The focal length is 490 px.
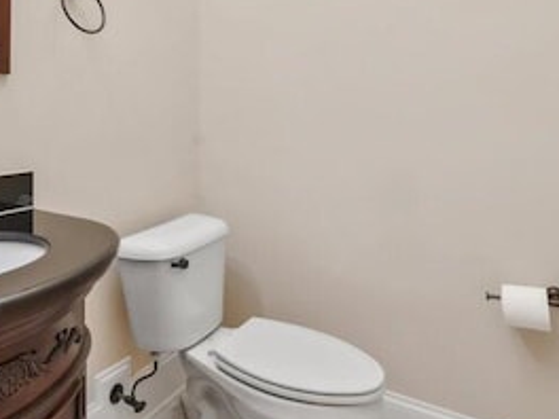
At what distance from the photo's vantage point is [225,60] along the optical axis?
1894 millimetres

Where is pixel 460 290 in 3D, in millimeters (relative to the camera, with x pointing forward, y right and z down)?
(1743, 514, 219)

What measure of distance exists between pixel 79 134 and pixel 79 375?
2.55 feet

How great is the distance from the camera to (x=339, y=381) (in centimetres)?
143

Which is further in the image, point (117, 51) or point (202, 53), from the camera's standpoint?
point (202, 53)

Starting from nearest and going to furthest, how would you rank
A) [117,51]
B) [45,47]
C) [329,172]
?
[45,47] < [117,51] < [329,172]

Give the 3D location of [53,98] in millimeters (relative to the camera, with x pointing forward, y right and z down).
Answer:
(1290, -663, -323)

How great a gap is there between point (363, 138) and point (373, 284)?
1.63 ft

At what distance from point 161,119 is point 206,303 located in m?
0.67

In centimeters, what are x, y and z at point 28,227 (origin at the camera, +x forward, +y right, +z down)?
(101, -56, 4)

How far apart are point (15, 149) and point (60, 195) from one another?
0.21 m

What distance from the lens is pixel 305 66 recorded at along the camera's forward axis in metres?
1.78

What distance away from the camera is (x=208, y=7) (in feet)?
6.15

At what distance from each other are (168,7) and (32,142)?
80 cm

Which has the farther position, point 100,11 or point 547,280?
point 547,280

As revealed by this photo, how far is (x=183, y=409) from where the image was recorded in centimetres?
198

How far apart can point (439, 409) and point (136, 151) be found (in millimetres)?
1279

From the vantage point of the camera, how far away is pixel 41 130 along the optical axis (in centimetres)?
127

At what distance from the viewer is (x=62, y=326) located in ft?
2.65

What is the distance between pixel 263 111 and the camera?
1.87 m

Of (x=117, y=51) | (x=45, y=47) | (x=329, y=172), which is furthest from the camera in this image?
(x=329, y=172)

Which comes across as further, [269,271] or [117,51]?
[269,271]

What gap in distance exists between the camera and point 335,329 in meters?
1.93
